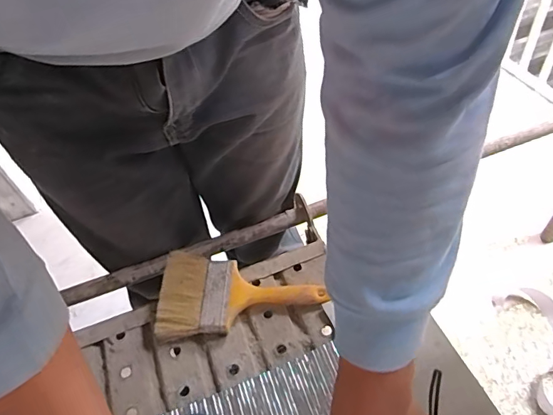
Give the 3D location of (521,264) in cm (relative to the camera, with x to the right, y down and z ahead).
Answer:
(67.0, 15.7, 113.1)

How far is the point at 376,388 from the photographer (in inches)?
11.95

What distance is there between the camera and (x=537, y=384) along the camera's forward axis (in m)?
0.91

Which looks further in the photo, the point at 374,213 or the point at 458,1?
the point at 374,213

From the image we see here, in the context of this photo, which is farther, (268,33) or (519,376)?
(519,376)

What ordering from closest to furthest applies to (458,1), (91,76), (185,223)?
(458,1)
(91,76)
(185,223)

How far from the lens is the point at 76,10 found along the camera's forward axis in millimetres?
223

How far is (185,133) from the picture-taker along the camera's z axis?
48.5 cm

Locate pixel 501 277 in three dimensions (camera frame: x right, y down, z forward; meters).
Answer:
(0.601, 0.186, 1.107)

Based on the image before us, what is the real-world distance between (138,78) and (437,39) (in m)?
0.29

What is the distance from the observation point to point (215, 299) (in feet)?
1.80

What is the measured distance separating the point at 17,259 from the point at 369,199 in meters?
0.23

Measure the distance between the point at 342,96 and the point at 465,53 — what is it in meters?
0.07

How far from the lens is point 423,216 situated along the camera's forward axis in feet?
0.80

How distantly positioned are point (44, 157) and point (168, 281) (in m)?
0.20

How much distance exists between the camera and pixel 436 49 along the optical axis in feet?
0.65

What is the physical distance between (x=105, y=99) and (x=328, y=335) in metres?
0.35

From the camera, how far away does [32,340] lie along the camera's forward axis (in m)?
0.29

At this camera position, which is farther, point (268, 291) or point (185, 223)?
point (185, 223)

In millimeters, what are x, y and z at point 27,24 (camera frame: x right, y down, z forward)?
(-122, -90, 226)

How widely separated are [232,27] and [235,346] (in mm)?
359

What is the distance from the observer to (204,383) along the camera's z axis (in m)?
0.51

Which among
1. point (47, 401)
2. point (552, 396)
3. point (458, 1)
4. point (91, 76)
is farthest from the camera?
point (552, 396)
